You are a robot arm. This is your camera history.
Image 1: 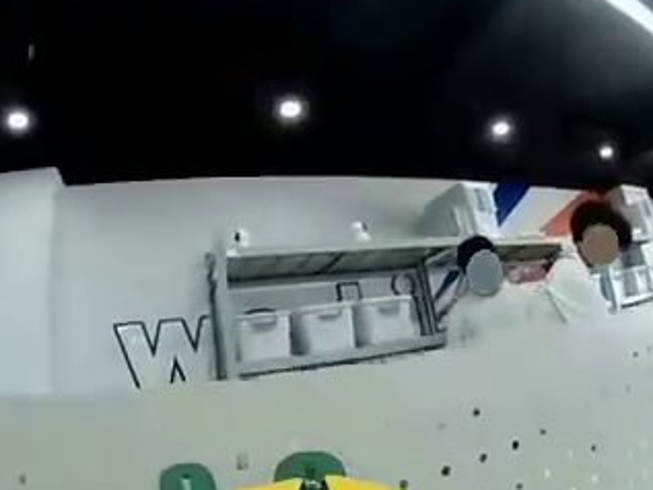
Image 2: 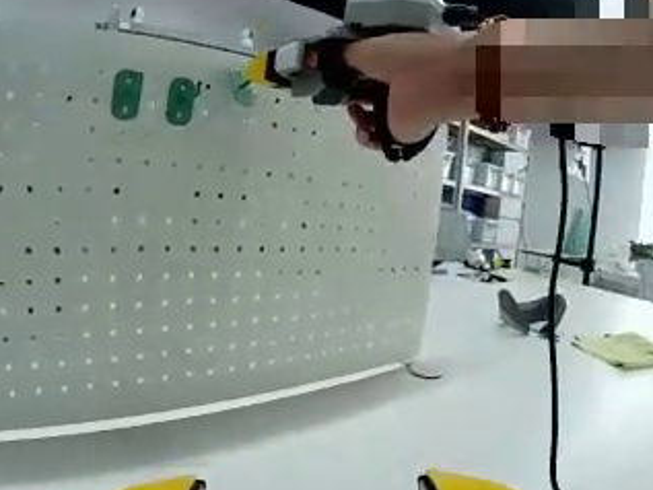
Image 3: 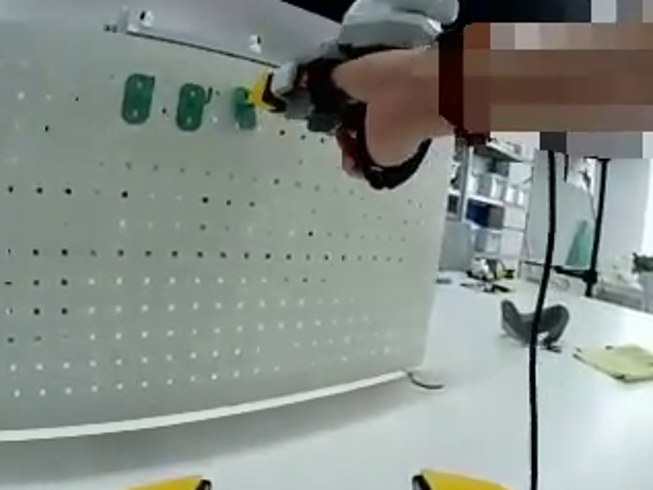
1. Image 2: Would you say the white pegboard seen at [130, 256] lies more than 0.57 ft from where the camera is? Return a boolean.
true
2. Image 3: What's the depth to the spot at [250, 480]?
approximately 1.1 ft
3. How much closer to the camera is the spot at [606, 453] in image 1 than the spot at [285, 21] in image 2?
9.4 ft
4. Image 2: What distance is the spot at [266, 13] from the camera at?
approximately 9.8 ft
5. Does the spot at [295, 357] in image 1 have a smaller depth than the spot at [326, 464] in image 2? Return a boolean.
false
